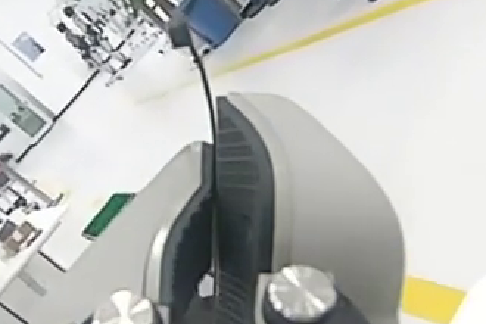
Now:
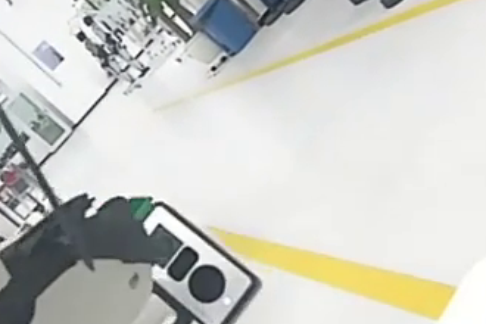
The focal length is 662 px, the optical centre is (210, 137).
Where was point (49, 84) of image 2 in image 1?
[29, 76]
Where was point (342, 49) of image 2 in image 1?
[325, 42]
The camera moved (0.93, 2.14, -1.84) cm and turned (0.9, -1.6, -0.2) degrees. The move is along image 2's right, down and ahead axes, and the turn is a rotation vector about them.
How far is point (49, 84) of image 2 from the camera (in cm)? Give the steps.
Same point in image 1: (29, 76)
Lens distortion: small
Corrected for the turn = (29, 76) rotated by (-0.9, 1.6, 0.2) degrees = (49, 86)
Disparity in y = 86 − 84 = 2 px, too small to triangulate
Depth ≈ 757.0 cm
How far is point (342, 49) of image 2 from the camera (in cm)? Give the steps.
Same point in image 1: (325, 42)
Lens distortion: small
Corrected for the turn = (325, 42) rotated by (-0.9, 1.6, 0.2) degrees = (344, 53)
Disparity in y = 53 − 49 = 4 px, too small to triangulate
Depth ≈ 376.1 cm
